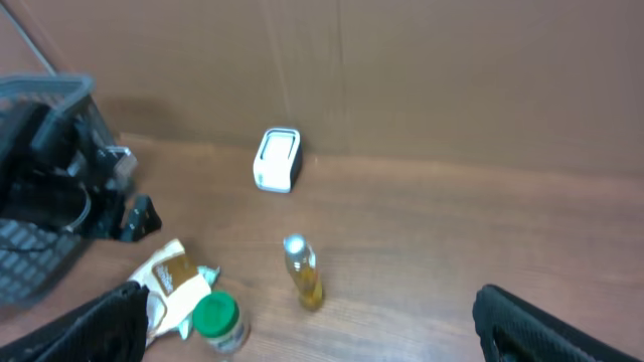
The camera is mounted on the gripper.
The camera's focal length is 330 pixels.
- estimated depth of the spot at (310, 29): 62.3 cm.
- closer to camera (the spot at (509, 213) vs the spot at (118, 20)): The spot at (509, 213).
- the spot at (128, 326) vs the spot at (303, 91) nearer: The spot at (128, 326).
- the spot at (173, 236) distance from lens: 70.2 cm.
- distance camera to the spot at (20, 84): 70.5 cm.
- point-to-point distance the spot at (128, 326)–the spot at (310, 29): 63.0 cm.
